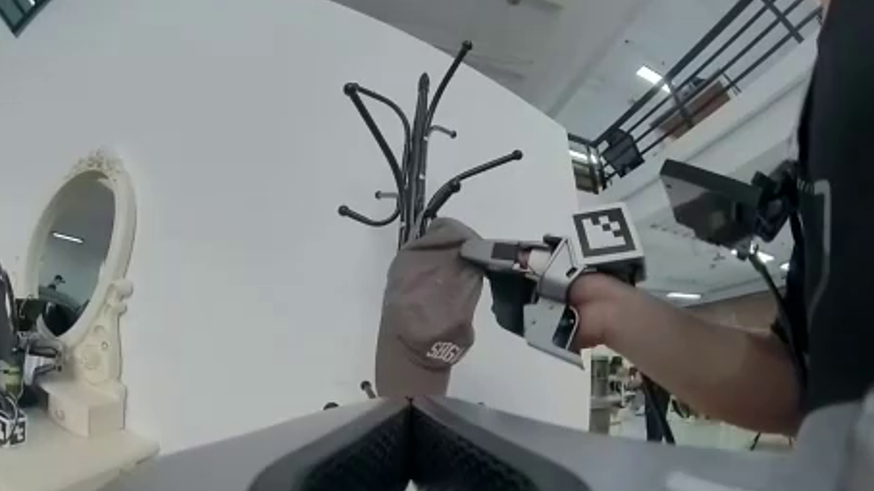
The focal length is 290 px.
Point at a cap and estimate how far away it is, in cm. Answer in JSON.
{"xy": [432, 293], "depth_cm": 36.4}
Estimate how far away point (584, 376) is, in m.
0.786
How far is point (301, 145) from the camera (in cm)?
89.0
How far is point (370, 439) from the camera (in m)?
0.081
